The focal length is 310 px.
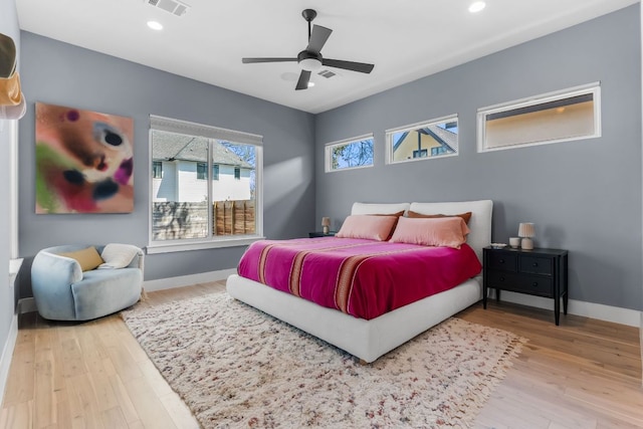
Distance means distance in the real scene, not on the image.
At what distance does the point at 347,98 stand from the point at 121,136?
336cm

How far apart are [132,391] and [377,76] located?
14.3 ft

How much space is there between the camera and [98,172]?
3564mm

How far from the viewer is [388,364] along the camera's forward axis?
6.87 ft

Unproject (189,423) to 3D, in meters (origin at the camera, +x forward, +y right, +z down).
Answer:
(1.55, -0.66, 1.05)

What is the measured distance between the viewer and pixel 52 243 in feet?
10.9

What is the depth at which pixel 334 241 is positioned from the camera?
12.0 feet

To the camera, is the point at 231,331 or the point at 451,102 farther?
the point at 451,102

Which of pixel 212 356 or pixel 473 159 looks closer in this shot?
pixel 212 356

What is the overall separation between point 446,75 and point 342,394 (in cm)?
394

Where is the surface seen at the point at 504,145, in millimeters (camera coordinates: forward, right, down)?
(3590, 2135, -807)

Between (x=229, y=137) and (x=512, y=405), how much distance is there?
4530 millimetres

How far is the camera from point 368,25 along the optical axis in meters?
3.14

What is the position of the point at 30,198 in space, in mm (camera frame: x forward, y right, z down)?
(3205, -3024, -167)

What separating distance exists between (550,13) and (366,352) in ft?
11.5

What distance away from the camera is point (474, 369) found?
203cm

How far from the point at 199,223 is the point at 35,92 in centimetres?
229

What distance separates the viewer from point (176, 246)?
422 cm

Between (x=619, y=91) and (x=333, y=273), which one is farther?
(x=619, y=91)

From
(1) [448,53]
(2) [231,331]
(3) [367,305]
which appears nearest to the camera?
(3) [367,305]

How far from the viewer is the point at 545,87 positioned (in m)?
3.24

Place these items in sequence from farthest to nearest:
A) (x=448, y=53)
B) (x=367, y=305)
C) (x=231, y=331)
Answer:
(x=448, y=53) → (x=231, y=331) → (x=367, y=305)

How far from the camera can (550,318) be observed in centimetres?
293
